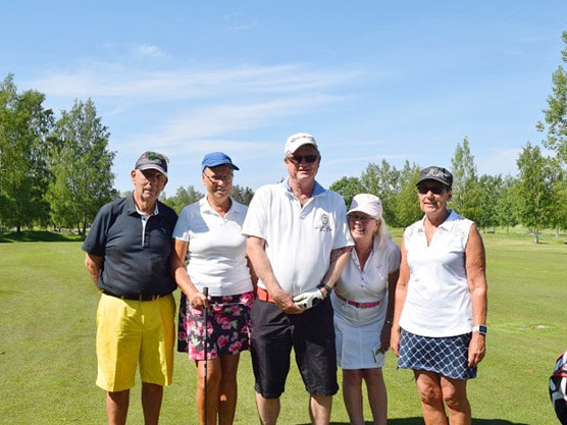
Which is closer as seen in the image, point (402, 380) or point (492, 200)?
point (402, 380)

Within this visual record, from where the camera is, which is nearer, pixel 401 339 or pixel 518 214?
pixel 401 339

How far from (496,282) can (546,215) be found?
36.5 m

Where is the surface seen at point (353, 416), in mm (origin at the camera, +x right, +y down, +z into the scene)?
(570, 1665, 4238)

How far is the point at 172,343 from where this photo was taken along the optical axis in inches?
169

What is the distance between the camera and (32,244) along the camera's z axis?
24.9 metres

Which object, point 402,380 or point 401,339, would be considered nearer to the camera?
point 401,339

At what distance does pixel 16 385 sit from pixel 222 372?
2704 mm

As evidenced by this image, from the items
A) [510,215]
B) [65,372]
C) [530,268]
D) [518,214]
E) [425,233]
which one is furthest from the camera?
[510,215]

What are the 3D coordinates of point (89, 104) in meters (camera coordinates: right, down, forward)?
(-21.59, -12.02, 56.98)

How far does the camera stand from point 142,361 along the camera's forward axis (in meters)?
4.21

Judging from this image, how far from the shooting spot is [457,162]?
202 ft

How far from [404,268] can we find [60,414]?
3.39 metres

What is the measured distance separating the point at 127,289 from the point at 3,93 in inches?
2101

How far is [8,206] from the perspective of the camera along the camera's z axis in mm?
43590

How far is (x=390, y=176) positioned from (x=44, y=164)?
145 feet

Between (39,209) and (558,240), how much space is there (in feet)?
168

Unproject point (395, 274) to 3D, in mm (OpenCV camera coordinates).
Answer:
(951, 530, 4431)

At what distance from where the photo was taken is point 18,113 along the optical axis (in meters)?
48.1

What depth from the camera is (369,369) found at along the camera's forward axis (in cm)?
429

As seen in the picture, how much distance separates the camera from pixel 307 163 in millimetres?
3945

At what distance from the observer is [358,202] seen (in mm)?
4259

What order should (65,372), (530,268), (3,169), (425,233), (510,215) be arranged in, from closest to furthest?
(425,233), (65,372), (530,268), (3,169), (510,215)
